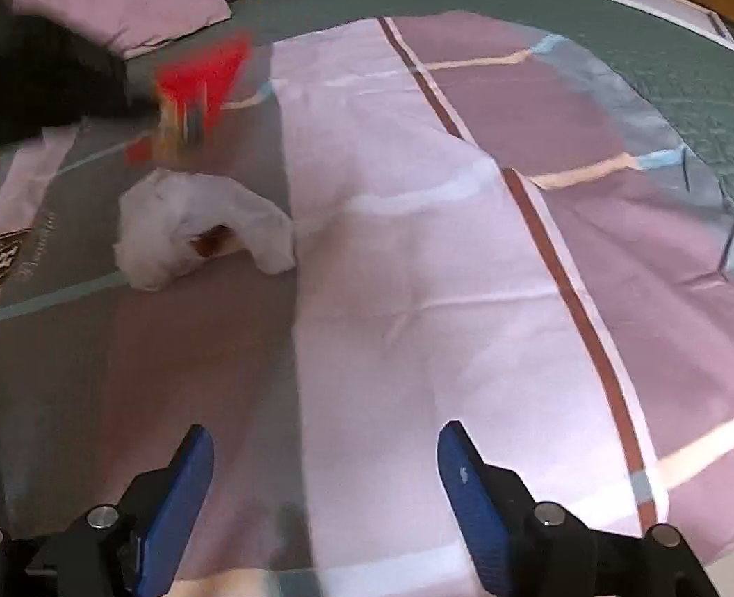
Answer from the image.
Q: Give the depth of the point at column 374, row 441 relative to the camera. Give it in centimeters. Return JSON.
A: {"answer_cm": 17.9}
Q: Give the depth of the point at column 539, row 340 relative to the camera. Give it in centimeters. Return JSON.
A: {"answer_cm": 20.1}
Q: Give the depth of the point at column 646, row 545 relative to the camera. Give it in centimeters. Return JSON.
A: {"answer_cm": 6.3}
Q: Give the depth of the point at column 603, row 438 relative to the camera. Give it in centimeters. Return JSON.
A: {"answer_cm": 16.8}
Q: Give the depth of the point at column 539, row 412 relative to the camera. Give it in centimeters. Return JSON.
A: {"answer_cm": 18.0}
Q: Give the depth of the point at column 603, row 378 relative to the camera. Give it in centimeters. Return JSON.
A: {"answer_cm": 18.4}
